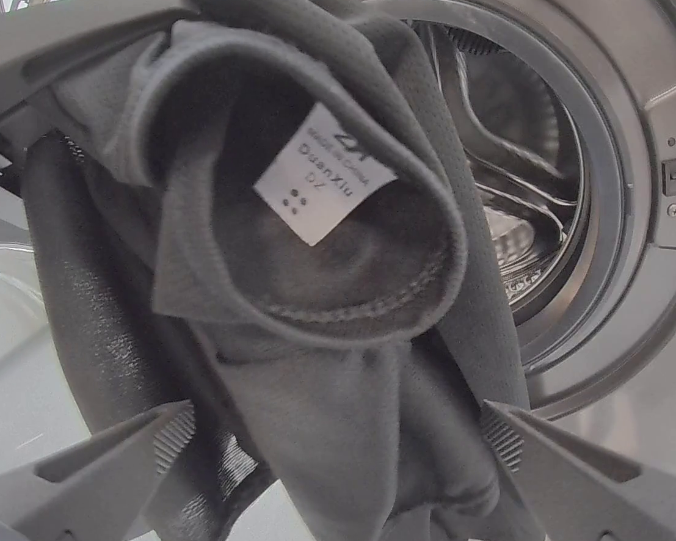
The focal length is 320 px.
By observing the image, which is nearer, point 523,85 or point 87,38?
point 87,38

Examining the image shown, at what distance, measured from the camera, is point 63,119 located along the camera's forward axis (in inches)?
2.44

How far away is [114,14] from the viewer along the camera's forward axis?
57 millimetres

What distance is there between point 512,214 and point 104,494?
527 mm

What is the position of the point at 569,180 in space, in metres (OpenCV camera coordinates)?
(0.344, -0.127, 0.395)

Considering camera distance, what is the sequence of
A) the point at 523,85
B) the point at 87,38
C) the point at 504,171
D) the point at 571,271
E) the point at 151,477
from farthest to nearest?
the point at 504,171
the point at 523,85
the point at 571,271
the point at 151,477
the point at 87,38

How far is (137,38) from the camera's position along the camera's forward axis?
0.063m

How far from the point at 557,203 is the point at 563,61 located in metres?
0.356

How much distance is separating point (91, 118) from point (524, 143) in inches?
19.31

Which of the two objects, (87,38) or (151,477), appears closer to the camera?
(87,38)

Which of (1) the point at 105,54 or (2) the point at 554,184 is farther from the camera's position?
(2) the point at 554,184

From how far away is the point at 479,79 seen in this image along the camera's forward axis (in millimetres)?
369

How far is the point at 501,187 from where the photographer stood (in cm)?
43.5

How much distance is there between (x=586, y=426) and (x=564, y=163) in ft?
1.155

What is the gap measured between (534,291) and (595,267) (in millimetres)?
100

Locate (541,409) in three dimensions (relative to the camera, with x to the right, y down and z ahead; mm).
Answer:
(186, 130, 250)

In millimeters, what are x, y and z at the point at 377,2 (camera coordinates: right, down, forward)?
(23, -151, 142)

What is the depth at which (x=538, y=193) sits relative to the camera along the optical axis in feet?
1.372

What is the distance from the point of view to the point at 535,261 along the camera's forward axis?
452 millimetres

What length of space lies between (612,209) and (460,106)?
11.95 inches

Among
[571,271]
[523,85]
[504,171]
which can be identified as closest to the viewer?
[571,271]

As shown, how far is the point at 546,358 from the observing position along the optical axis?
223mm

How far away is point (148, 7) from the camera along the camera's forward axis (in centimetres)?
6.1
